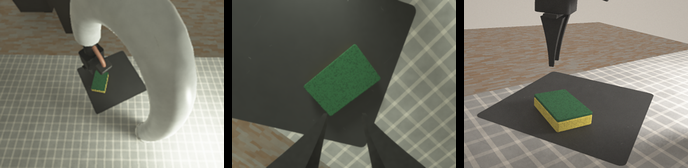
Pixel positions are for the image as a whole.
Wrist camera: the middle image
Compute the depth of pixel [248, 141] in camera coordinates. ~1.116 m
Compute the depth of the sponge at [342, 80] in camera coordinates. ~0.199 m
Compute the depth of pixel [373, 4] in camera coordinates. ~0.195 m
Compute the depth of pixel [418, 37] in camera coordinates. ~0.208 m
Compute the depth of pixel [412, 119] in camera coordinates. ~0.248 m
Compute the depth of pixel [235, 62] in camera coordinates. ~0.217 m
